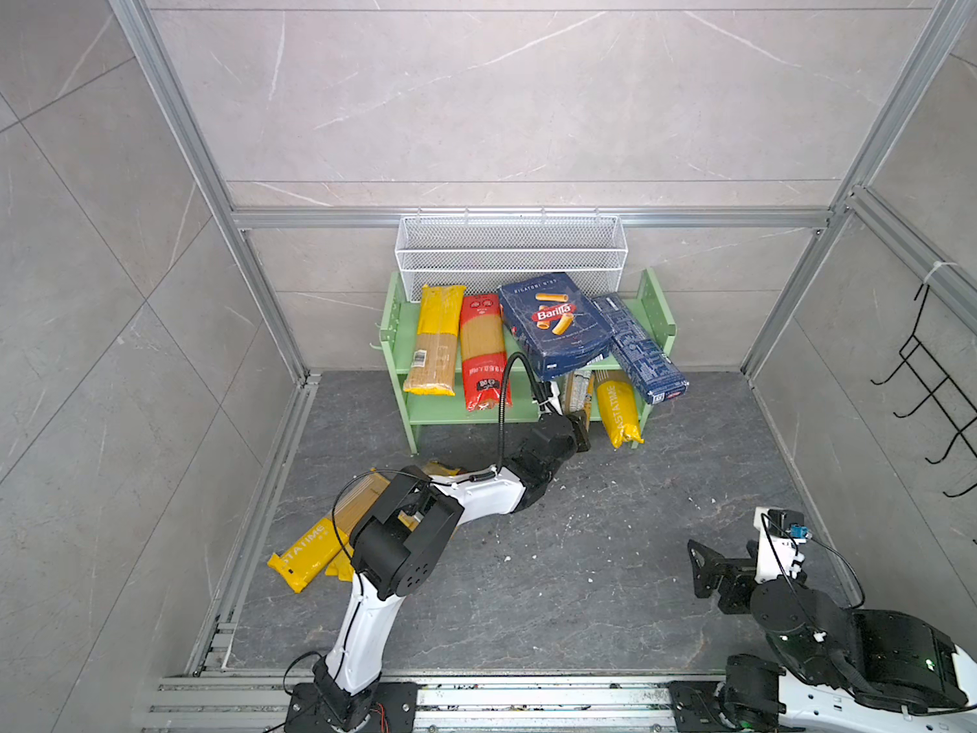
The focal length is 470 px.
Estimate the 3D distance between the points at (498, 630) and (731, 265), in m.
0.890
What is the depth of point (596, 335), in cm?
81.8
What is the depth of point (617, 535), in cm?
94.4
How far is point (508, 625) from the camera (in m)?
0.836
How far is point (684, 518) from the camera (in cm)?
97.2
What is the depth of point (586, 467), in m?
1.048
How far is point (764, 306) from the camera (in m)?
1.112
